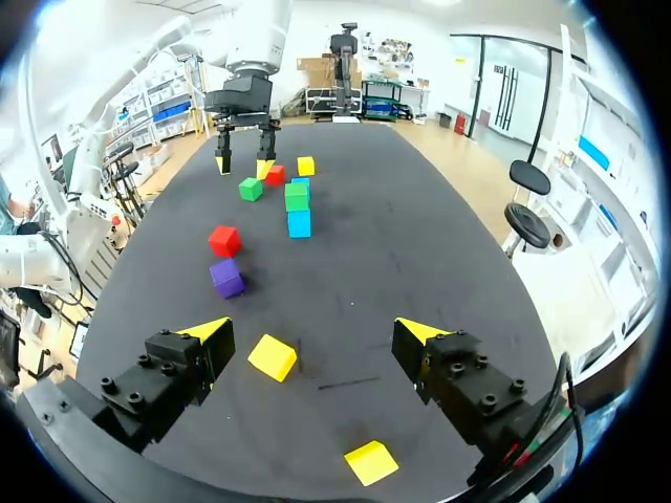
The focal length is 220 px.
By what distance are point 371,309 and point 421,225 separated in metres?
0.173

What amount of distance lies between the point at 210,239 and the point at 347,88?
259.0 cm

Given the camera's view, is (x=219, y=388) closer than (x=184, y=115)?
Yes

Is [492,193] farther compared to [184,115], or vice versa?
[184,115]

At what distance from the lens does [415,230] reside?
31.8 centimetres

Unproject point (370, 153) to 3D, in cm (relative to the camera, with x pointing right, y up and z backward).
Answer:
(12.4, 22.8, -51.9)

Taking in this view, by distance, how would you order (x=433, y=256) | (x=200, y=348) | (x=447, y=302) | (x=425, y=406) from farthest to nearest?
1. (x=433, y=256)
2. (x=447, y=302)
3. (x=425, y=406)
4. (x=200, y=348)

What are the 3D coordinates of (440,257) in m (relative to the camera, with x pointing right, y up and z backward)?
(0.167, -0.019, -0.279)

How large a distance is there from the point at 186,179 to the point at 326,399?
1.767 ft

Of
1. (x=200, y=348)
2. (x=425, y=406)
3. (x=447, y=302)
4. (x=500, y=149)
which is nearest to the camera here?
(x=200, y=348)

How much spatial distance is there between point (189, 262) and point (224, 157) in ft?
0.684

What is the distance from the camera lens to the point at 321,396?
0.165 meters

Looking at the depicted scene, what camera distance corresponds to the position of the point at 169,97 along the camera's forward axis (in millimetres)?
2770

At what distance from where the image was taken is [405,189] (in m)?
0.401

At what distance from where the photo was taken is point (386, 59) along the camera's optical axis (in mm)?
3036

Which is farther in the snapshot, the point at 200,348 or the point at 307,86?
the point at 307,86

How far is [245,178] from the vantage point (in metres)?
0.437

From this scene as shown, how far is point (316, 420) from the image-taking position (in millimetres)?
148

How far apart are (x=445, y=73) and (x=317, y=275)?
532.6 centimetres

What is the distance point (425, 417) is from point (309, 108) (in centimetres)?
389.0

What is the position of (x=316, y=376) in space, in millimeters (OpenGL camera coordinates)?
(-5, -124, -180)

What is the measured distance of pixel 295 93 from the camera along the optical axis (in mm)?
3279

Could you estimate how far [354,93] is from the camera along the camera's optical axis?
3.056 meters
